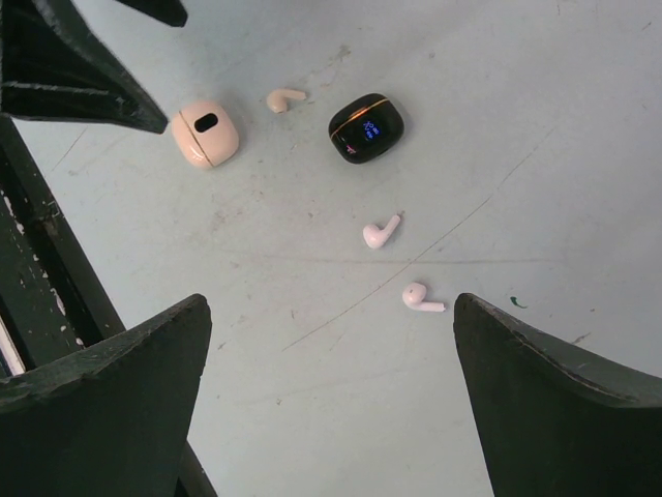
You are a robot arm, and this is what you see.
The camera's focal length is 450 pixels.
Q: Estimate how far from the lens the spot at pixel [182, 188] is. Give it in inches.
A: 14.1
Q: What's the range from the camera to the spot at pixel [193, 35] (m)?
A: 0.384
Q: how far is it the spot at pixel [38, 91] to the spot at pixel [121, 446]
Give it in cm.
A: 20.0
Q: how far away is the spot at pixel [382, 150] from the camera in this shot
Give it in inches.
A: 13.0
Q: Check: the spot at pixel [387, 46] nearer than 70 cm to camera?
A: yep
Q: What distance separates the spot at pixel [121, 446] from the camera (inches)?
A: 3.5
